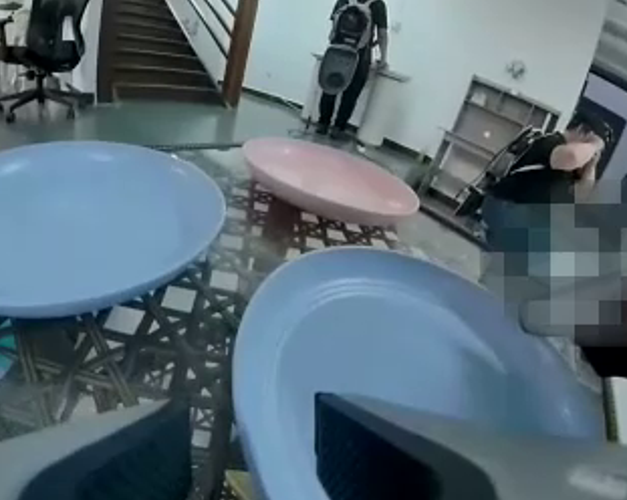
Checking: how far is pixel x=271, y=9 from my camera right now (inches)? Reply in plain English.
Pixel x=271, y=9 has a depth from the camera of 144.6 inches.
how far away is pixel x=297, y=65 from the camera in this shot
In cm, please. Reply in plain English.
The z-distance from the camera to pixel x=297, y=65 is 379.0 centimeters.
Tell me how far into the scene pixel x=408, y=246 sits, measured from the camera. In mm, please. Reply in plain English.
The camera sees pixel x=408, y=246 at a depth of 393 millimeters.
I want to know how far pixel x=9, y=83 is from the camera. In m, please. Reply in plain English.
From the lens, pixel x=9, y=83 is about 1.713 meters away.
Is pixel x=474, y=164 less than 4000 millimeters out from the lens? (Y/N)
Y
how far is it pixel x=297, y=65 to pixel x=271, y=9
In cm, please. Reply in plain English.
The Euclidean distance from pixel x=297, y=65 to pixel x=271, y=9 measures 101.0 centimeters.
